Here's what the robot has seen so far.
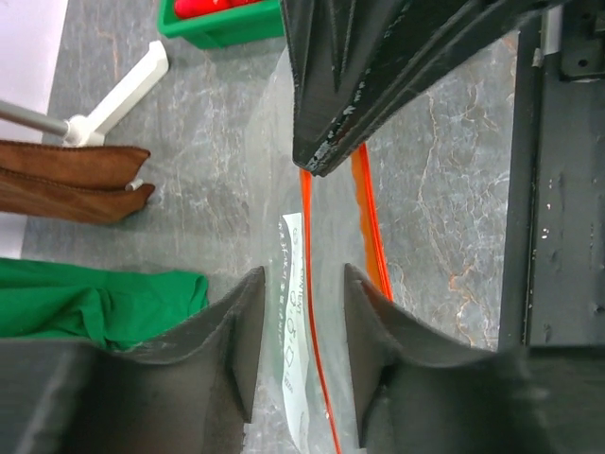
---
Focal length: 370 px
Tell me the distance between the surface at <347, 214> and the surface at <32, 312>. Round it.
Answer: 34 cm
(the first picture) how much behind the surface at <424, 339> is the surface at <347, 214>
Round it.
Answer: 29 cm
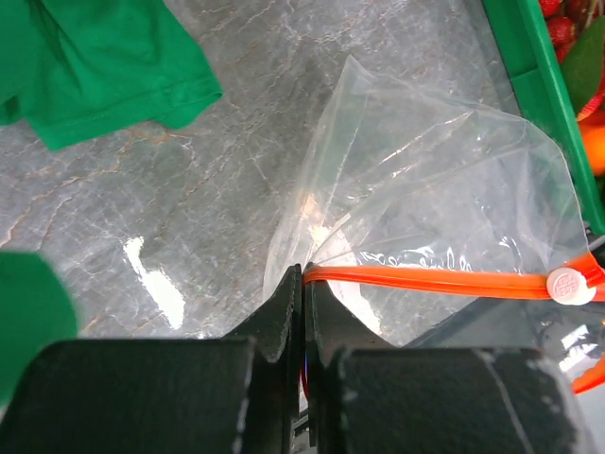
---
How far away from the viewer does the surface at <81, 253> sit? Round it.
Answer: 31 cm
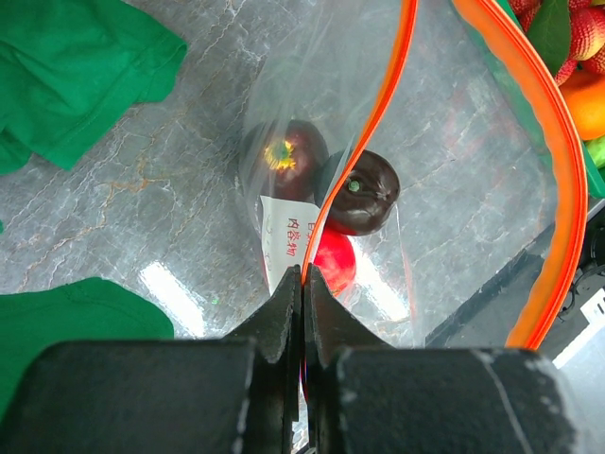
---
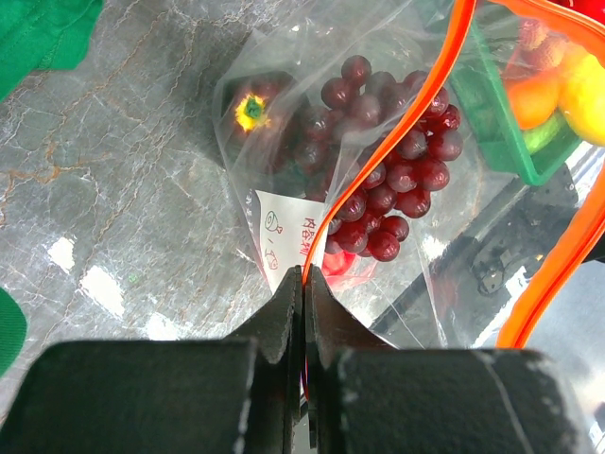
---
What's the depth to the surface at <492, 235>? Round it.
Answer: 46 cm
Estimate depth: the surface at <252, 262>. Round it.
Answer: 34 cm
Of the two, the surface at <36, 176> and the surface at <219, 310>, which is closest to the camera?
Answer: the surface at <36, 176>
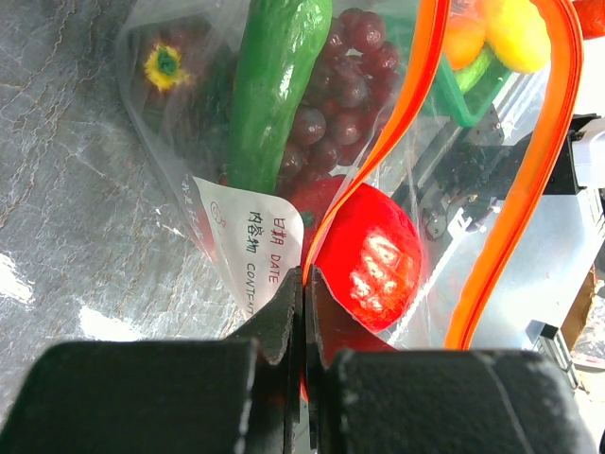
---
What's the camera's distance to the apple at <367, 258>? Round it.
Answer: 17 cm
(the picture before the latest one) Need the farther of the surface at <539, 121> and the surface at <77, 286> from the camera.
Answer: the surface at <539, 121>
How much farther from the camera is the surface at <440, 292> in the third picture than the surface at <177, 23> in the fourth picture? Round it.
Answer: 11 cm
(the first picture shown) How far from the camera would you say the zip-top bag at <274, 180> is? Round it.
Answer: 41 cm
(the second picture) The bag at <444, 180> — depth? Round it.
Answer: 39 cm
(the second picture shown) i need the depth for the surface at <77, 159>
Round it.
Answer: 31 cm
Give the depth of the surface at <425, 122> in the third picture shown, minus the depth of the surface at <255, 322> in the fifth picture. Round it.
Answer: 29 cm
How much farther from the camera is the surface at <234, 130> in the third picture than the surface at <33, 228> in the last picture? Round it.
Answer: 10 cm
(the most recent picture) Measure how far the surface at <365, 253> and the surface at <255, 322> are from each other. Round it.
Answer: 8 cm
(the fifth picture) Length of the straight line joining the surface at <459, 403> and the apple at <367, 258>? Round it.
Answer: 14 cm
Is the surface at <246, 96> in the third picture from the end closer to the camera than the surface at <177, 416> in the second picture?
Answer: nope
